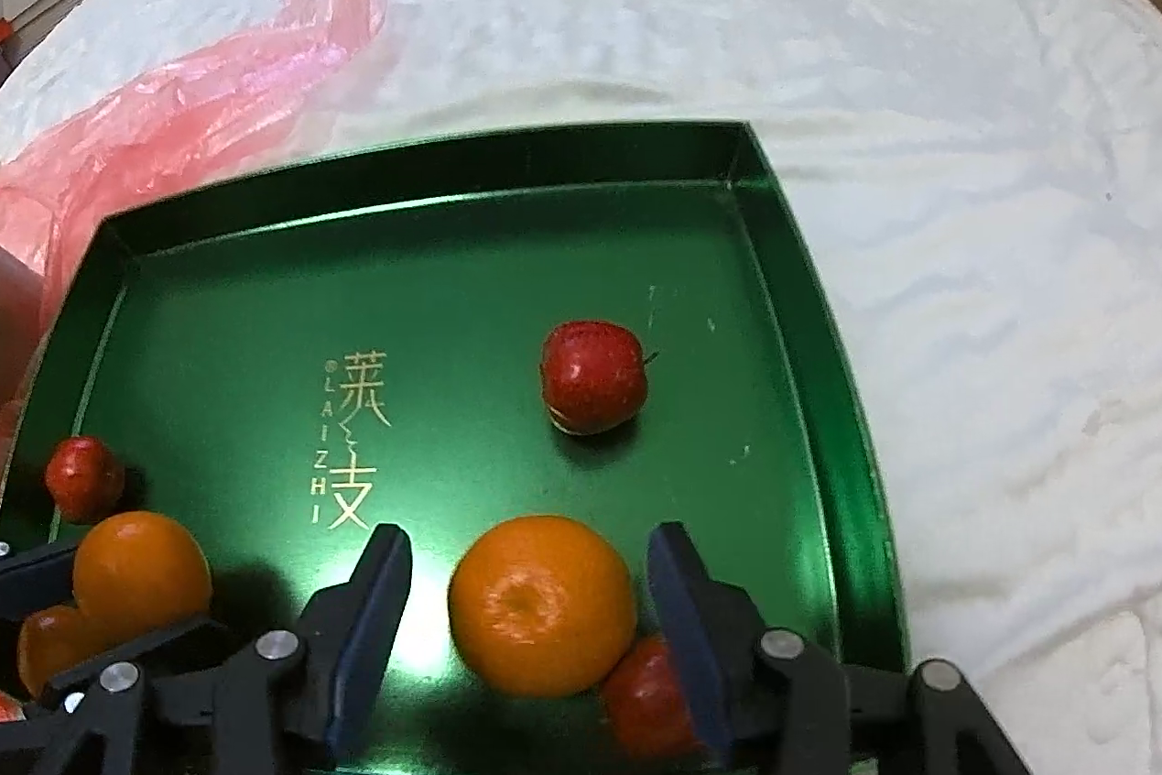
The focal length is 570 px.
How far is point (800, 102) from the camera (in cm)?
22.8
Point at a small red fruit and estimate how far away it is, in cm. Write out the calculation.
Pixel: (593, 387)
Edge pixels: (593, 321), (593, 435)
Size in the image = 435 - 321 = 114 px
Real size ≈ 3.1 cm
Depth = focal length × real size / size in the image = 570 × 3.1 / 114 = 15.5 cm
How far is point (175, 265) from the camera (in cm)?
22.4
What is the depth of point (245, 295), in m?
0.210
